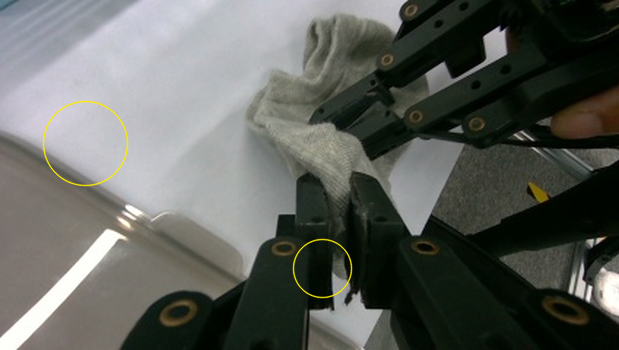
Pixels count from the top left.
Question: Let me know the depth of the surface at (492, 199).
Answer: 937 millimeters

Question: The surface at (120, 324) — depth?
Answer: 123 millimeters

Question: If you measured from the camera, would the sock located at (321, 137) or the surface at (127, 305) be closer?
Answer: the sock located at (321, 137)

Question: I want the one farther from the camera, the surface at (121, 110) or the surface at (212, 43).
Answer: the surface at (212, 43)

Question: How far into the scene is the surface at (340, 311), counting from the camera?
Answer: 146 millimeters

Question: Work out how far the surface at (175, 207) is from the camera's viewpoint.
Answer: 141 millimeters

